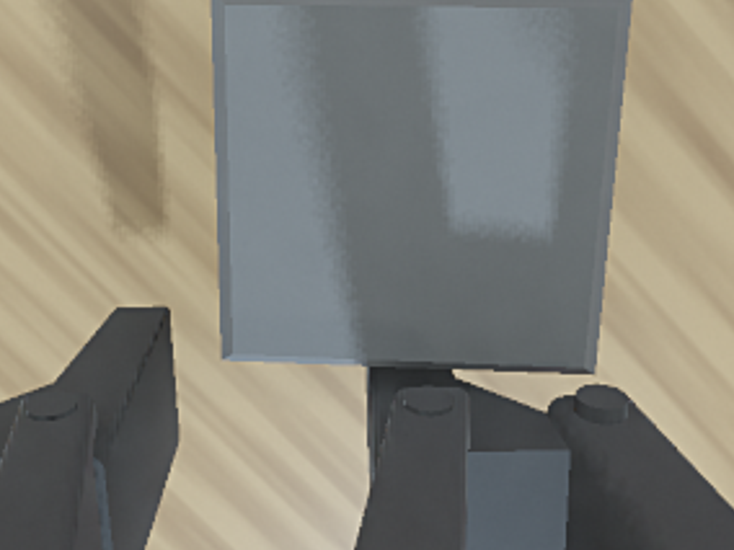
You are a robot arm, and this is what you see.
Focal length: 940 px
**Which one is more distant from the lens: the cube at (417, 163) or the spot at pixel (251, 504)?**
the spot at pixel (251, 504)

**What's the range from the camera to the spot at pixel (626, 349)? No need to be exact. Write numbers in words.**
thirteen centimetres

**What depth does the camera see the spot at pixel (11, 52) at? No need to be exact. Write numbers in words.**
twelve centimetres

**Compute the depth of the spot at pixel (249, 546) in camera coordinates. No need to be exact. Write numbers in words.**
fourteen centimetres

